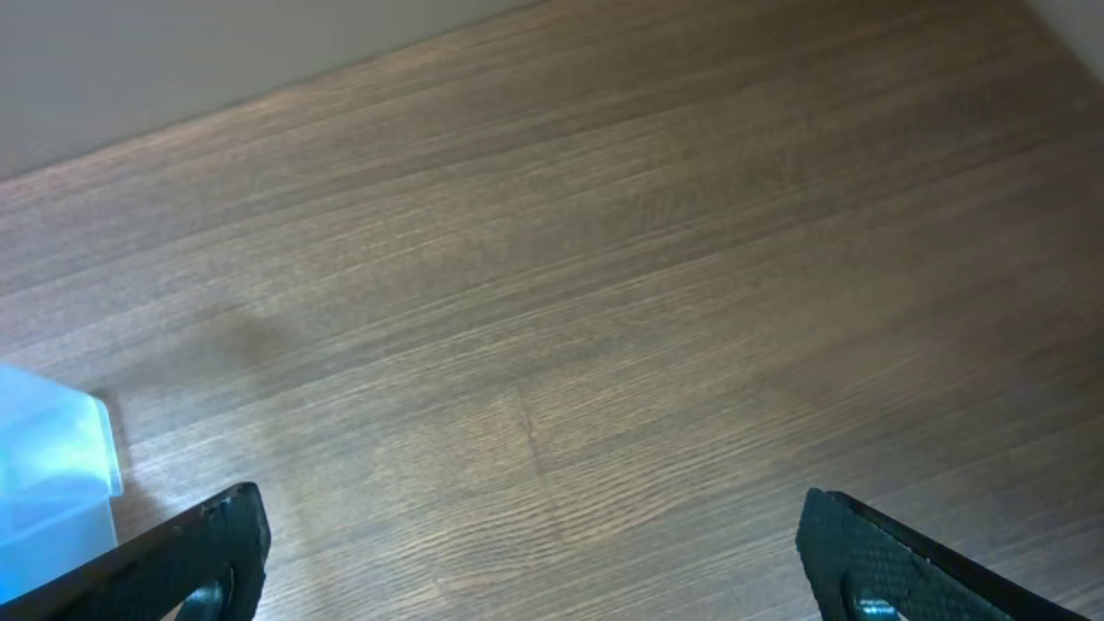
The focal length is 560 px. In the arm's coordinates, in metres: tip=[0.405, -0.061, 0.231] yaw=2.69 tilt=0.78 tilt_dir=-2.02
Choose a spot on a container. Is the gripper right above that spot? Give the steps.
Container: at (59, 463)
Where the gripper would land: (548, 513)
Gap right in the picture ≈ -0.272 m
Gap up in the picture ≈ 0.023 m
Picture right, in the arm's axes = (cos(yaw), sin(yaw)) = (cos(2.69), sin(2.69)) = (-0.900, 0.436)
Picture up, in the arm's axes = (-sin(yaw), cos(yaw)) = (-0.436, -0.900)
Move = gap right × picture right + gap up × picture up = -0.272 × (-0.900, 0.436) + 0.023 × (-0.436, -0.900) = (0.235, -0.139) m
New position = tip + move = (0.405, -0.061) + (0.235, -0.139) = (0.640, -0.200) m
Length of the move = √(0.235² + (-0.139)²) = 0.273 m
Lined up (within 0.02 m)? 0.273 ≥ 0.02, so no
